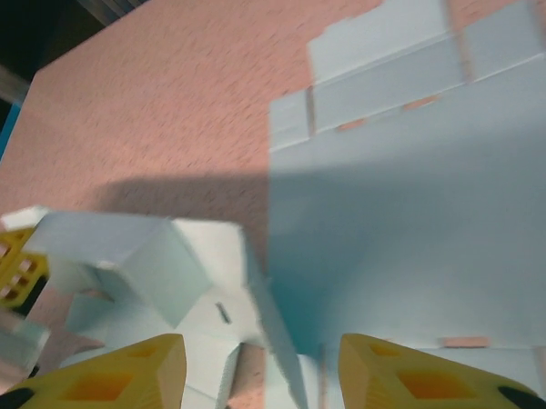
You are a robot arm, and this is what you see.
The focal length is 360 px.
What's the camera's distance to the paper box at x=400, y=206, in centimetres? Leave out the unit.
21.0

How much left-right adjustment before the fingers are lined up with the paper box at x=400, y=206, in centimetres?
8.4 to the right

